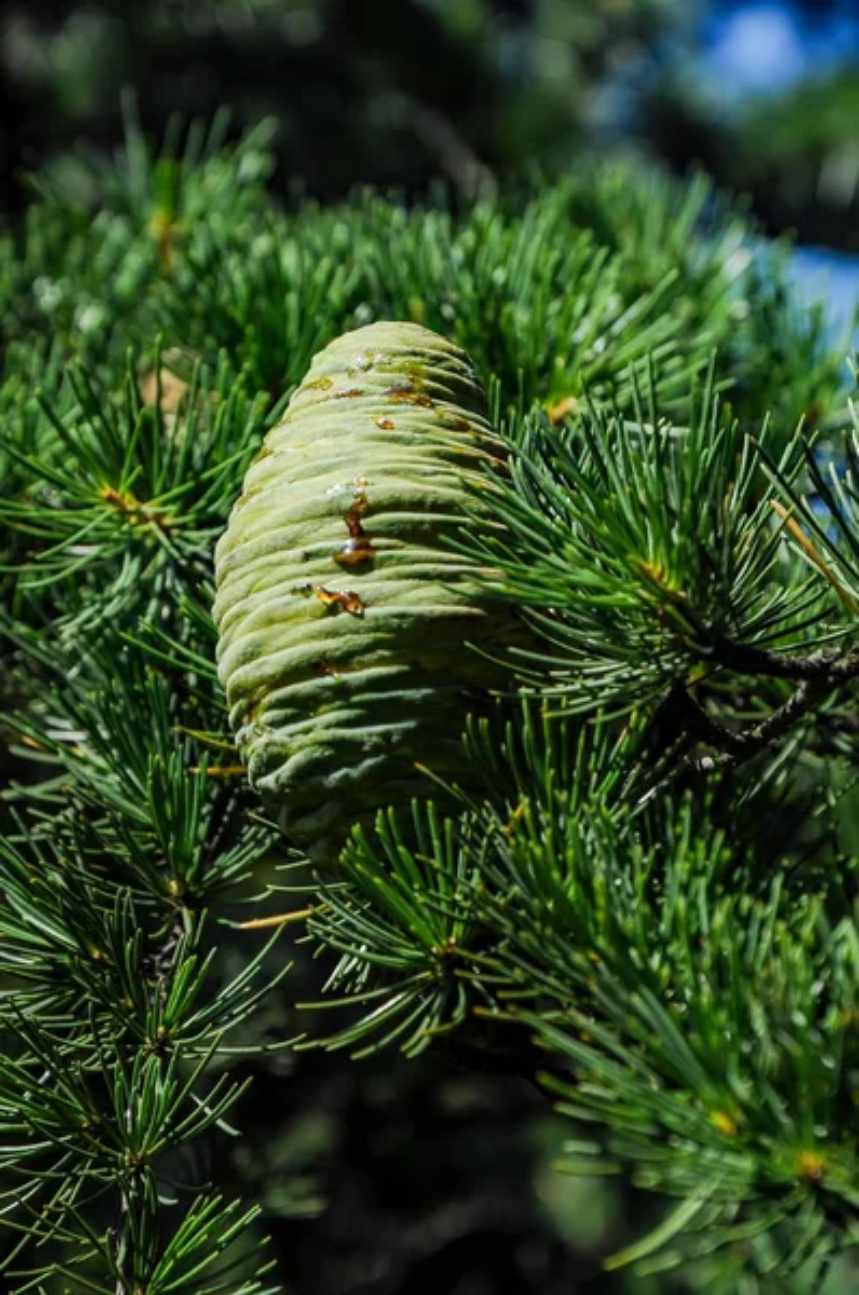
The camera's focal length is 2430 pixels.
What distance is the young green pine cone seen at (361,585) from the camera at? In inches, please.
Depth: 15.4 inches.
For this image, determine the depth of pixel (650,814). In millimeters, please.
It's 397 millimeters away.
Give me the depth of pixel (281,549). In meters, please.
Somewhere near 0.398 meters.
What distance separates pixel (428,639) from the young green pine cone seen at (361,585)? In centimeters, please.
Just about 1.4 centimeters.
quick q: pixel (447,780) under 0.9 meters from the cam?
Yes
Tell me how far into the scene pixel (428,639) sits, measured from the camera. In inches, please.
15.3 inches, roughly.
